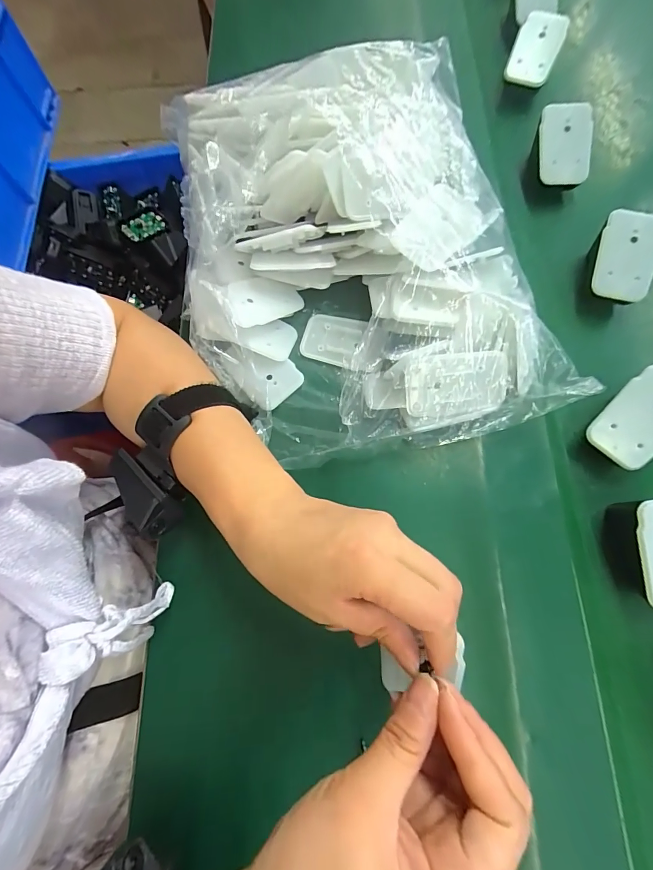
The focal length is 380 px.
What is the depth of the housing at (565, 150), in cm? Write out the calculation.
Edge pixels: (565, 103), (565, 187)
Real size ≈ 7.4 cm
Size in pixels = 187 − 103 = 84 px
Depth = focal length × real size / size in pixels = 380 × 7.4 / 84 = 33.5 cm
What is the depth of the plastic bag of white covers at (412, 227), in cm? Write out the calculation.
Edge pixels: (314, 54), (445, 444)
Real size ≈ 31.3 cm
Size in pixels = √((445 − 314)² + (444 − 54)²) = 411 px
Depth = focal length × real size / size in pixels = 380 × 31.3 / 411 = 28.9 cm
